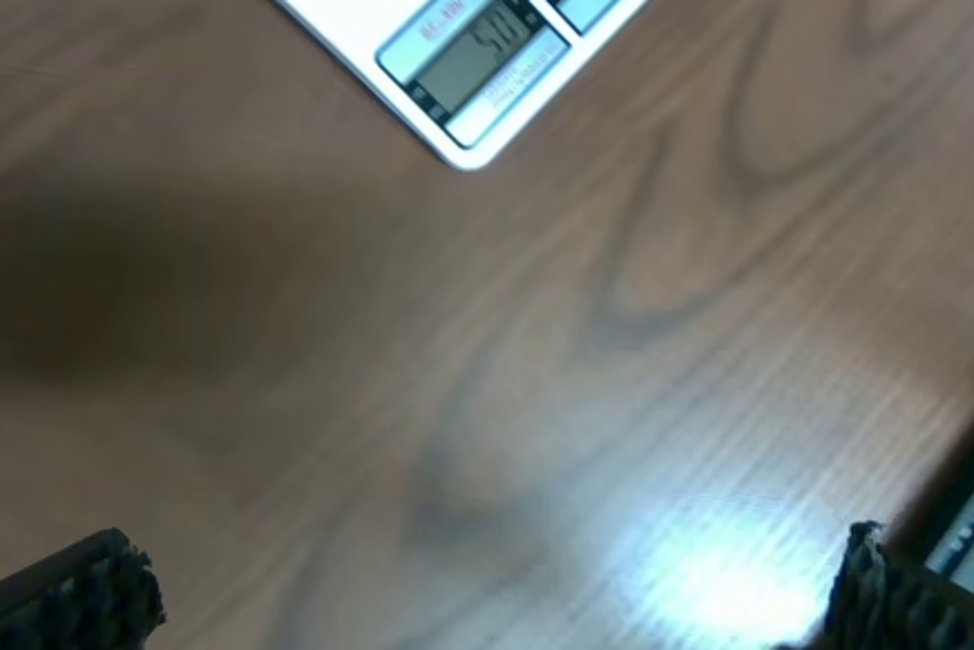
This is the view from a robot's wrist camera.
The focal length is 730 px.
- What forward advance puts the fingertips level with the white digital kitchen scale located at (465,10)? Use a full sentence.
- Projected onto the approach axis, the distance from the fingertips to the white digital kitchen scale located at (465,10) comes to 25.9 centimeters.
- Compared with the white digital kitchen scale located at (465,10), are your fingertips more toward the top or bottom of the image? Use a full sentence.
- The fingertips are nearer the bottom of the image than the white digital kitchen scale located at (465,10).
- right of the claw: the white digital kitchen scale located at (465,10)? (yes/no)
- No
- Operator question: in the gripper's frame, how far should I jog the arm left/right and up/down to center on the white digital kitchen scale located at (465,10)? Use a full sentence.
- The sideways and vertical offset from the gripper's axis to the white digital kitchen scale located at (465,10) is 1.4 centimeters to the left and 5.7 centimeters up.
